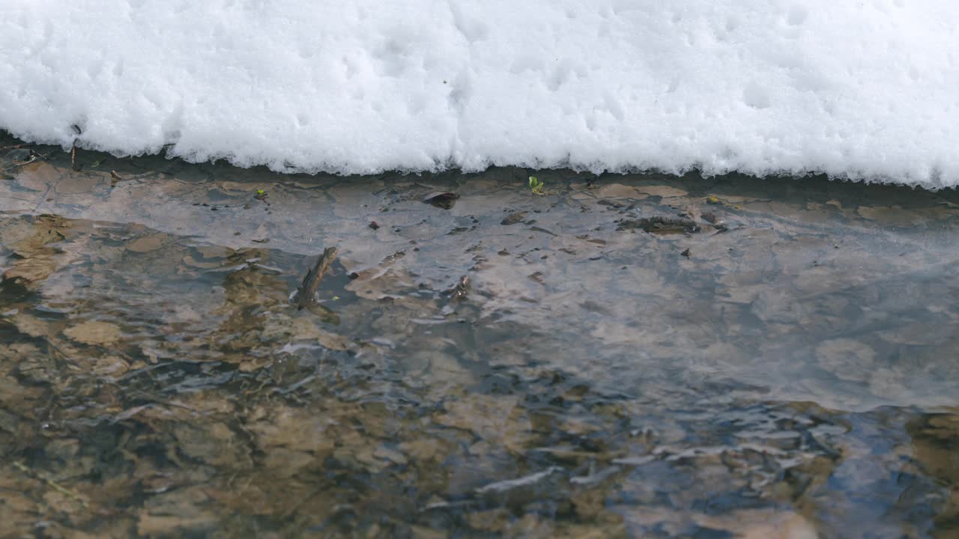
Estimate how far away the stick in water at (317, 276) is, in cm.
333.2
